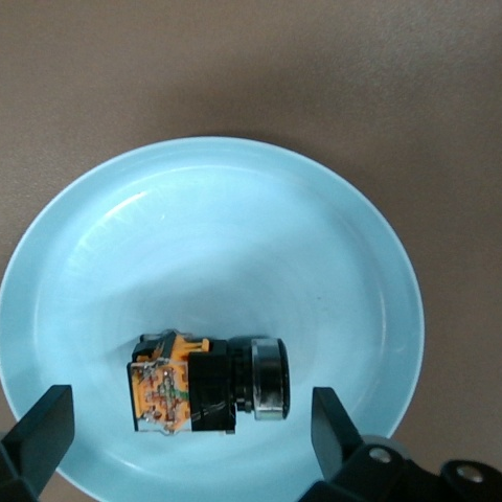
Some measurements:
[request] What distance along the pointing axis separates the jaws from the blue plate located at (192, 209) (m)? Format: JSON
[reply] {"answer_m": 0.018}
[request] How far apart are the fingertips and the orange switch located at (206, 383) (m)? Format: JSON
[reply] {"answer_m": 0.011}
